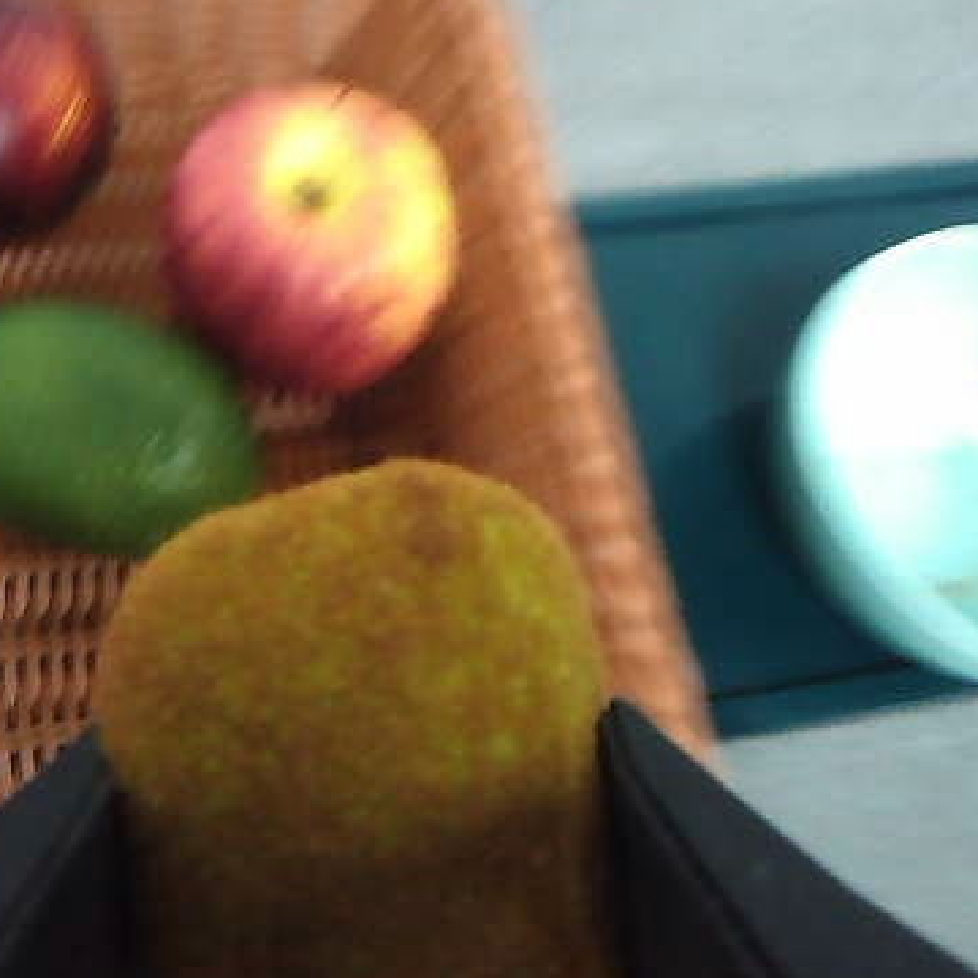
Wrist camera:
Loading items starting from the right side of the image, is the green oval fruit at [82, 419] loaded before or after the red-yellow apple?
after
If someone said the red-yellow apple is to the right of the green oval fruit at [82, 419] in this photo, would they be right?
yes
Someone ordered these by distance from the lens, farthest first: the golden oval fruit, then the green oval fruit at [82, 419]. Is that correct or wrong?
wrong
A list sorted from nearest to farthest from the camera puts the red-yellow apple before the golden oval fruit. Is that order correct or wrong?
wrong
